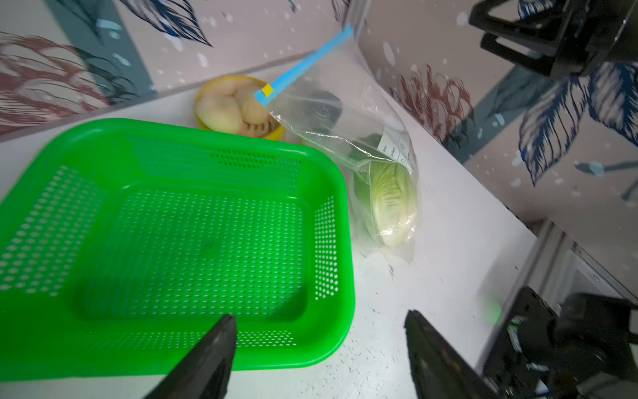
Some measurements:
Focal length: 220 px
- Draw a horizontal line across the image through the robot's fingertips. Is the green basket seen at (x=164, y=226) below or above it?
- above
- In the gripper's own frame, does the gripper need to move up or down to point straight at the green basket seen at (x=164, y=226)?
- down
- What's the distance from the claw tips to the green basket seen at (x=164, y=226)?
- 0.340 m
